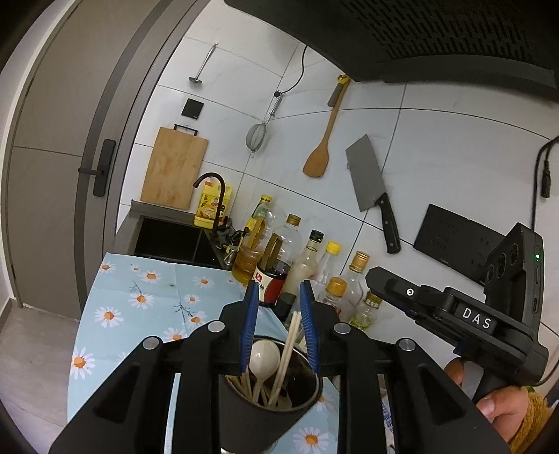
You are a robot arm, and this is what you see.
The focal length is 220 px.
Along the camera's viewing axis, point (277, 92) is 910 millimetres out.
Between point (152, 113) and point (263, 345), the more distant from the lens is point (152, 113).
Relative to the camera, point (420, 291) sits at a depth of 125 millimetres.
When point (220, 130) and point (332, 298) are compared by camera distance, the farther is point (220, 130).
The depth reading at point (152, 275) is 494 millimetres.
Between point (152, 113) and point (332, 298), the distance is 1037 millimetres.
